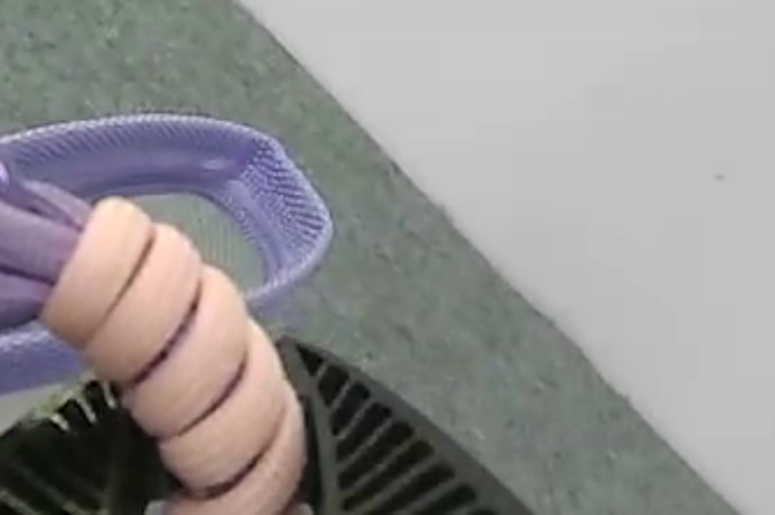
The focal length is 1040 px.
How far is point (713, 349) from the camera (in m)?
0.561
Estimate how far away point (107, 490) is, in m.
0.097
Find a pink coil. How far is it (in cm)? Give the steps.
Pixel: (138, 291)
Edge pixels: (140, 426), (277, 357)
Span in pixels = √((277 - 140)² + (426 - 357)²) = 153 px
True span ≈ 1.5 cm
Distance = focal length · true span / span in pixels = 1040 · 1.5 / 153 = 10.2 cm
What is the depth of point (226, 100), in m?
0.546
